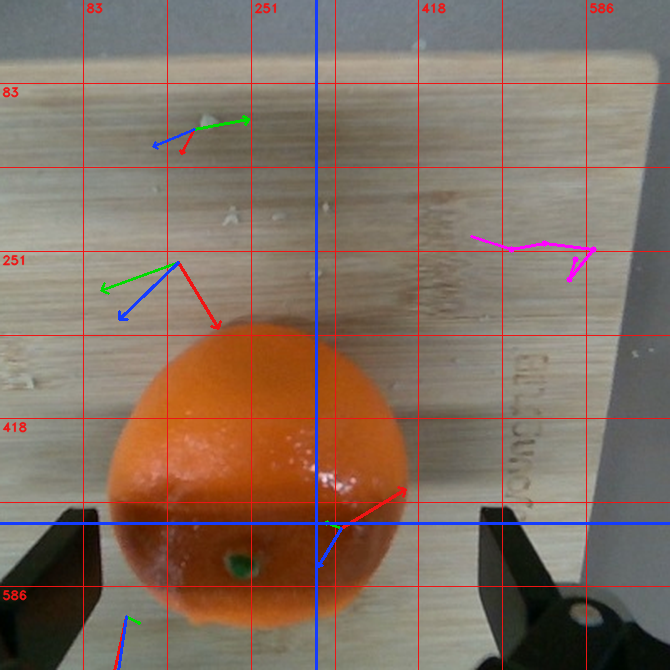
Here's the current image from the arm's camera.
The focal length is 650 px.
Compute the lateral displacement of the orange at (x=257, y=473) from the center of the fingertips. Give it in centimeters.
0.5 cm to the left

